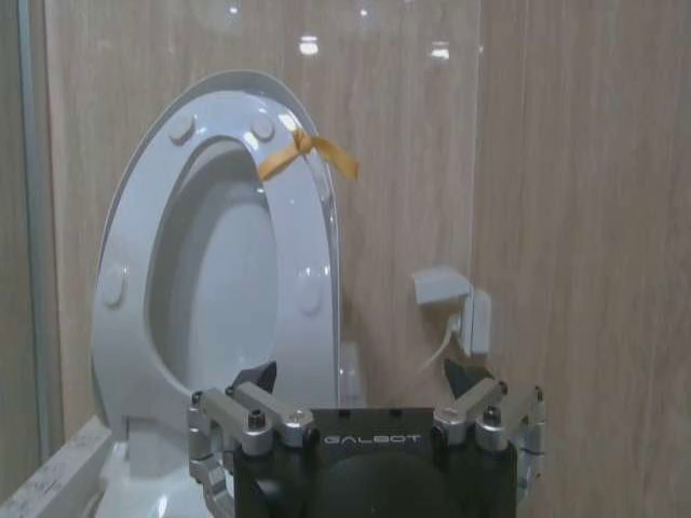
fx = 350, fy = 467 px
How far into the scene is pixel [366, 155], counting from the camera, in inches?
Maybe 33.3 inches.
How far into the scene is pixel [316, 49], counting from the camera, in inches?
Maybe 32.7 inches.
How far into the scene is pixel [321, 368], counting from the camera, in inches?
Maybe 19.3 inches.
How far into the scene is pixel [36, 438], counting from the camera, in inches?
Maybe 35.4 inches.
